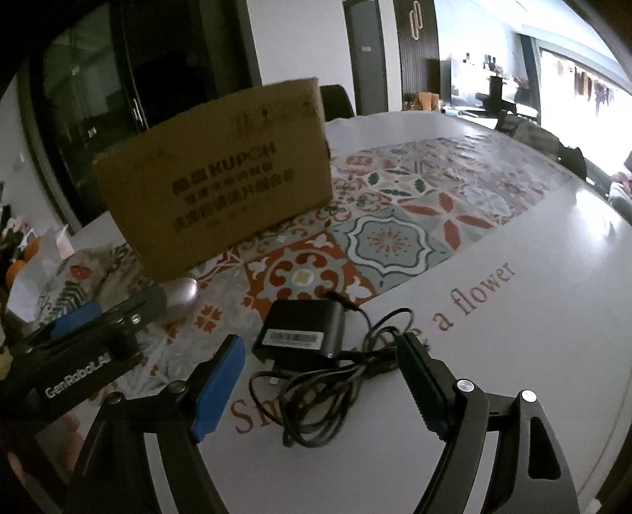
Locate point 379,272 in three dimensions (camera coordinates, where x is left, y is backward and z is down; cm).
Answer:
(-5.2, -20.8, 0.0)

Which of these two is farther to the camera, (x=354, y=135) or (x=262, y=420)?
(x=354, y=135)

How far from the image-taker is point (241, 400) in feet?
0.475

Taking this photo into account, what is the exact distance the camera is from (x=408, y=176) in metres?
0.326

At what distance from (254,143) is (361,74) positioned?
3663 millimetres

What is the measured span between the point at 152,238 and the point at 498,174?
52.2 centimetres

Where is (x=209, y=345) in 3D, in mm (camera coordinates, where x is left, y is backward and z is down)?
(90, -177, 59)

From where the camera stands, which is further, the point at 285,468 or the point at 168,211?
the point at 168,211

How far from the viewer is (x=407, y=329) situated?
0.548ft

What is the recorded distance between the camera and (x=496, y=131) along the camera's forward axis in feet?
1.775

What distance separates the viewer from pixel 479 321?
0.160 m

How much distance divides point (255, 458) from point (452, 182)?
39.5 centimetres

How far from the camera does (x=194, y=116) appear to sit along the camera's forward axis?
15.2cm

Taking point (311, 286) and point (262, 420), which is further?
point (311, 286)

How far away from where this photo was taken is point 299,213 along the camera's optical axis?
276mm

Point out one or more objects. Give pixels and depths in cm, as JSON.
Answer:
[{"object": "black adapter", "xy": [302, 330], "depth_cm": 14.3}]

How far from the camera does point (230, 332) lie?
18.4 cm

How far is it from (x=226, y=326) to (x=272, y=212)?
130 millimetres
